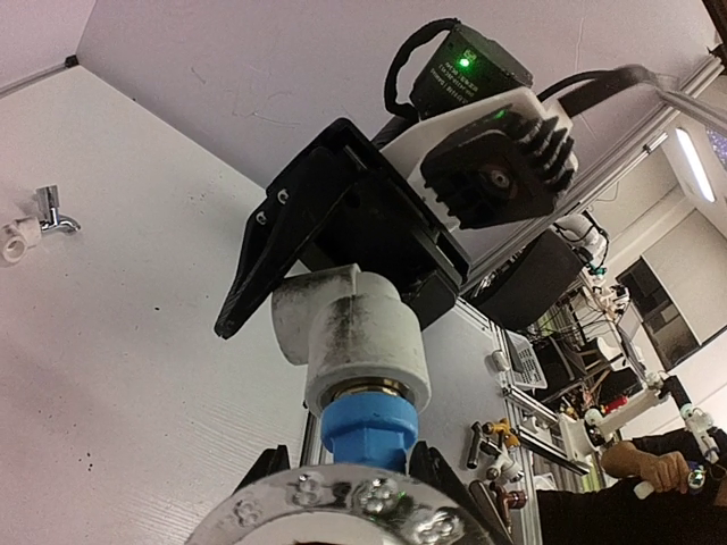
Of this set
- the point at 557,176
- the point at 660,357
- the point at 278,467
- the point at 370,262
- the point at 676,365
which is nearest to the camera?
the point at 278,467

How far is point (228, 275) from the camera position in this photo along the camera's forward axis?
1.865ft

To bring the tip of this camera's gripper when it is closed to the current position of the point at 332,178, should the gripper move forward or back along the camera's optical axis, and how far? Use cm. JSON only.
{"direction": "forward", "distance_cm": 5.9}

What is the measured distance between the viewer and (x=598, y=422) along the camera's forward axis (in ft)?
2.809

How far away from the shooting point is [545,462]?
792 millimetres

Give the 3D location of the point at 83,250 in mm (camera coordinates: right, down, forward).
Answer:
(-350, -20, 417)

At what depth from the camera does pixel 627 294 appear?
2389 millimetres

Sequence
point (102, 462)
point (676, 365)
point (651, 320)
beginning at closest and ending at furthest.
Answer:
point (102, 462) < point (676, 365) < point (651, 320)

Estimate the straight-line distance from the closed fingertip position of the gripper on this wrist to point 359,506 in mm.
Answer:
29

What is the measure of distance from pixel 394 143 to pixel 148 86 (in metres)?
0.720

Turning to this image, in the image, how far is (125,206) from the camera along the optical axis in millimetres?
506

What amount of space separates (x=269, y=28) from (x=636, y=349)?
2895 millimetres

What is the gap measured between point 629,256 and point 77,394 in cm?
621.6

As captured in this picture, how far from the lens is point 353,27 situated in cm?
59.2

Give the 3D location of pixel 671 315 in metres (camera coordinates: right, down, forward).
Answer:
(4.260, 0.661, 3.940)

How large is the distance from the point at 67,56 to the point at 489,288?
154.9 cm

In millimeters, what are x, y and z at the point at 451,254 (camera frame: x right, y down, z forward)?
(49, -5, 189)

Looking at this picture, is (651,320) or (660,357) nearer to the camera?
(660,357)

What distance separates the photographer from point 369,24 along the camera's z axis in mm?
587

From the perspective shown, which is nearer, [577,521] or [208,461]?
[208,461]

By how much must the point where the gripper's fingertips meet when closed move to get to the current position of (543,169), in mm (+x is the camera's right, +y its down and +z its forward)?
(60, -82, 16)

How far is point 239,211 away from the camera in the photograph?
0.673 metres

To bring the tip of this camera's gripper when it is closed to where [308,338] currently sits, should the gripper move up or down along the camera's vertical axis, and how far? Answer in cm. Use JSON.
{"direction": "up", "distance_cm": 2.7}

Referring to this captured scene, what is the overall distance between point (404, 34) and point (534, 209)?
0.608m

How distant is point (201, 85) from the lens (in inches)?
26.27

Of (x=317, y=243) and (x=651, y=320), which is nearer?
(x=317, y=243)

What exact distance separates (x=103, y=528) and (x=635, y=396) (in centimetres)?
115.6
